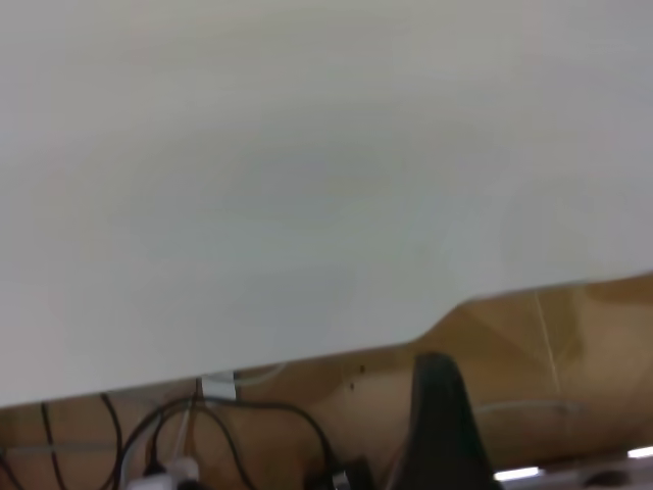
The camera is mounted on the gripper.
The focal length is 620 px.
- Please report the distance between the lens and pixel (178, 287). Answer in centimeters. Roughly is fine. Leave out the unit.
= 45
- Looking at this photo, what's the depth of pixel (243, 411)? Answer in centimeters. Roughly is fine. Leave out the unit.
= 123
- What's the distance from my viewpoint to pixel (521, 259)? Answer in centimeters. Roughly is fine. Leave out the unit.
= 45
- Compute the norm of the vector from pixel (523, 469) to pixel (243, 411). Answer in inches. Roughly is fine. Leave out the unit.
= 22
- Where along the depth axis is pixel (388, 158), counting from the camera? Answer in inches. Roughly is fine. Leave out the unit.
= 19
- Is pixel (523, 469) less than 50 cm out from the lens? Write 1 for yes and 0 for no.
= 0
